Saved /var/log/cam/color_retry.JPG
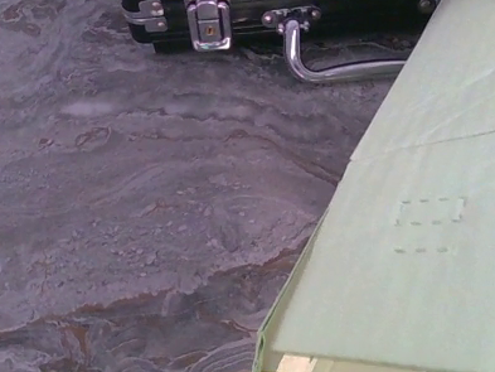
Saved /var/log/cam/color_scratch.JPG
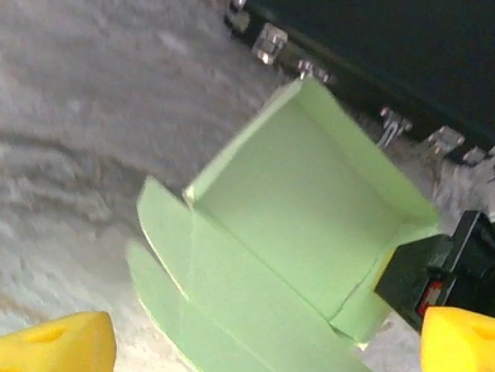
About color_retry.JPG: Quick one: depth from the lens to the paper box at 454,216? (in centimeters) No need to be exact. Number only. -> 8
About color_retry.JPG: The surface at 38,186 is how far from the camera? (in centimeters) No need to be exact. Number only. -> 28
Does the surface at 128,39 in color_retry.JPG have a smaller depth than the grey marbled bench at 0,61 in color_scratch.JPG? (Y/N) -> Y
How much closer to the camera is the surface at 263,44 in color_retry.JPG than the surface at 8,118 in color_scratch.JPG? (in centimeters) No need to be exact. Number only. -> 7
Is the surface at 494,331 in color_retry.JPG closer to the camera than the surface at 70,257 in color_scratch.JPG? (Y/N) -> Y
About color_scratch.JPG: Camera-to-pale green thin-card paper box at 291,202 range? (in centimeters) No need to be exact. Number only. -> 34
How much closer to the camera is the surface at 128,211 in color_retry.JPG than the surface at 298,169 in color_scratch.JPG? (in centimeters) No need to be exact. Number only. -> 7
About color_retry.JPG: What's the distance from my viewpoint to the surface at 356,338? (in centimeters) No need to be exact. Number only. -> 8
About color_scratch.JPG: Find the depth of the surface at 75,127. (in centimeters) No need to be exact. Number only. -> 42
